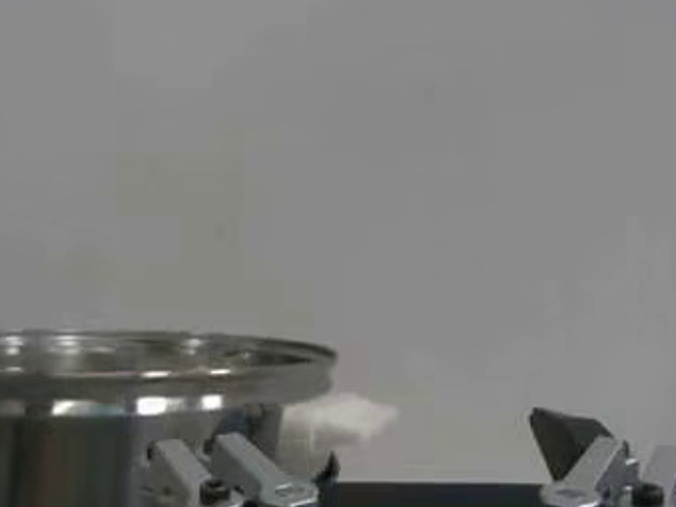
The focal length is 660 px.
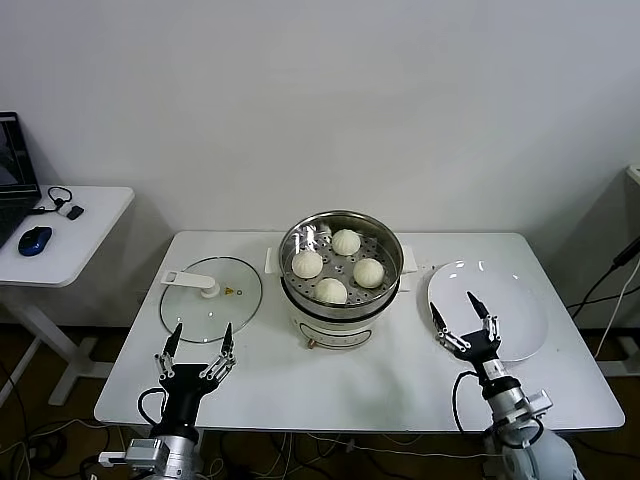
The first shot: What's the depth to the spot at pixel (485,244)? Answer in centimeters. 60.7
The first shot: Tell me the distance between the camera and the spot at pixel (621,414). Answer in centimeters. 55.6
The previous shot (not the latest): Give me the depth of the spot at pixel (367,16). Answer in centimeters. 66.4
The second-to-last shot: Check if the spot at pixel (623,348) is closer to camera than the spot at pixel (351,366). Yes.
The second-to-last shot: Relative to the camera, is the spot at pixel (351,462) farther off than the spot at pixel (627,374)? Yes.
